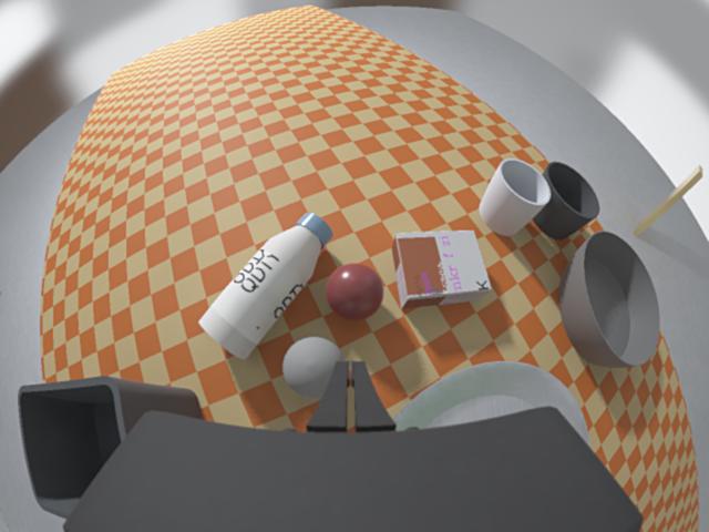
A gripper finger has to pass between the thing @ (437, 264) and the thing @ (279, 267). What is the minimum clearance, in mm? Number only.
51
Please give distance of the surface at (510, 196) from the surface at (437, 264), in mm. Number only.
94
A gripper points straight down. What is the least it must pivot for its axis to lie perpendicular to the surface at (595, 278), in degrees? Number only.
0
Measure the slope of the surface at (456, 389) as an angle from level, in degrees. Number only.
29
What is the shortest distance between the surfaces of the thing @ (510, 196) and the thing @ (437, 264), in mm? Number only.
39
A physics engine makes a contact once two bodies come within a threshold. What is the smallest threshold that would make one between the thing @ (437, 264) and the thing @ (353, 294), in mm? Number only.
16
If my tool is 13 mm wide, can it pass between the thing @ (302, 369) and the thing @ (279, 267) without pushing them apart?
Yes.
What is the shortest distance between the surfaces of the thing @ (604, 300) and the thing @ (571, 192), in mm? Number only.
14
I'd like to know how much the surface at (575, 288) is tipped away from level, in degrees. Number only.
83
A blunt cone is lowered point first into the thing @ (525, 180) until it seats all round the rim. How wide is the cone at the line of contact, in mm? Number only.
53
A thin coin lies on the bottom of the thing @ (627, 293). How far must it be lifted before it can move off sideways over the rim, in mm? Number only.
43
